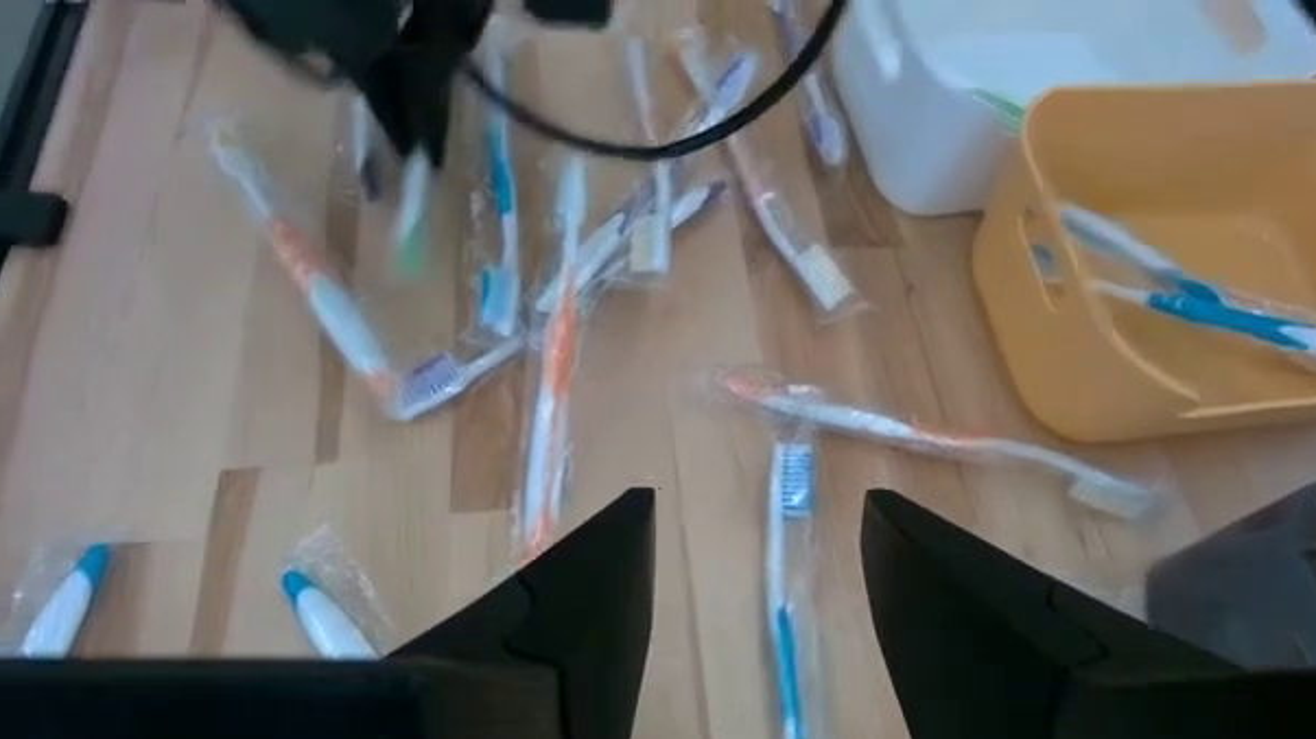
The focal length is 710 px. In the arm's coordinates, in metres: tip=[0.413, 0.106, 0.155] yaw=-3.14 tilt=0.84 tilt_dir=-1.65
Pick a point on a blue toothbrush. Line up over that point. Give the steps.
Blue toothbrush: pixel (783, 635)
Where the gripper would land: (683, 657)
Gap right in the image ≈ 0.037 m
Gap up in the image ≈ 0.007 m
Image right, in the arm's axes = (cos(yaw), sin(yaw)) = (cos(-3.14), sin(-3.14)) = (-1.000, -0.002)
Image up, in the arm's axes = (-sin(yaw), cos(yaw)) = (0.002, -1.000)
Move = gap right × image right + gap up × image up = 0.037 × (-1.000, -0.002) + 0.007 × (0.002, -1.000) = (-0.037, -0.007) m
New position = tip + move = (0.413, 0.106) + (-0.037, -0.007) = (0.376, 0.099) m
Distance to move = √((-0.037)² + (-0.007)²) = 0.038 m
Lined up before the move (within 0.02 m)? 0.038 ≥ 0.02, so no
